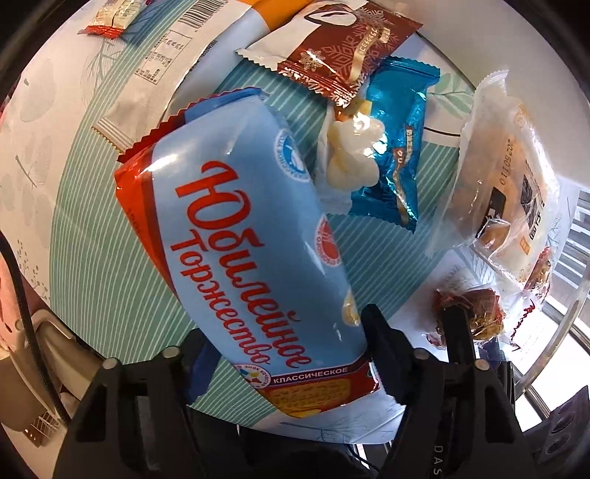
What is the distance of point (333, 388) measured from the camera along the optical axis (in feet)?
0.298

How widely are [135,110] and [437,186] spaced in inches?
5.82

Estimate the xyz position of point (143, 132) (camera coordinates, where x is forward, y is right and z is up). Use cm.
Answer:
(7.4, -6.6, 5.2)

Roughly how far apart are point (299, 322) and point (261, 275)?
22mm

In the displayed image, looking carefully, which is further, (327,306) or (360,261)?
(360,261)

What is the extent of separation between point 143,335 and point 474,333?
216mm

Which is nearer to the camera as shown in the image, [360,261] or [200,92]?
[200,92]

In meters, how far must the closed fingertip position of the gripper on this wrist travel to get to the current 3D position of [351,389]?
0.058

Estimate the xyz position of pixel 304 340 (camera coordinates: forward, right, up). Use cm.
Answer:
(7.7, 0.4, -3.3)

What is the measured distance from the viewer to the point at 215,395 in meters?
0.132

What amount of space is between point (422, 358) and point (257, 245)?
7.1 centimetres

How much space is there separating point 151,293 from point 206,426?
0.469ft

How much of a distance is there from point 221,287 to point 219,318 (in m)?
0.013

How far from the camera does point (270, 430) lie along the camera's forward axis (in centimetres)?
15.5

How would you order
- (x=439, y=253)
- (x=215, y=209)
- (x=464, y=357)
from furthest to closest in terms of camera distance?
(x=439, y=253) > (x=464, y=357) > (x=215, y=209)

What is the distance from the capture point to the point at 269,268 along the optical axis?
2.50 inches

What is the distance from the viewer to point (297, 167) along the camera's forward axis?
0.188 ft

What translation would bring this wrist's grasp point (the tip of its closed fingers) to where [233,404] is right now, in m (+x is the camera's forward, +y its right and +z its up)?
(0.007, -0.044, -0.081)

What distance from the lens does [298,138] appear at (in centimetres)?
8.3

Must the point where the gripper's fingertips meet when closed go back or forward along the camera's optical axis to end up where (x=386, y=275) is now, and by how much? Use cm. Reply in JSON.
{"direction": "back", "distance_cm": 2.5}

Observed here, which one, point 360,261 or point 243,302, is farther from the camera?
point 360,261

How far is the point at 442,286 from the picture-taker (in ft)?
0.369

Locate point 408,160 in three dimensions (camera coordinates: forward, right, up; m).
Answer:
(0.077, 0.046, 0.036)

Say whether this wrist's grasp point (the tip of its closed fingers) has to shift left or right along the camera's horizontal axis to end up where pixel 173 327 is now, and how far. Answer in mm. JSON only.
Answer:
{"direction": "left", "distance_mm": 67}

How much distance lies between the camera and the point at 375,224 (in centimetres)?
9.7

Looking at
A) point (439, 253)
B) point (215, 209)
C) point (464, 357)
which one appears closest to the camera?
point (215, 209)

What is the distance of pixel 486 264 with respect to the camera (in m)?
0.110
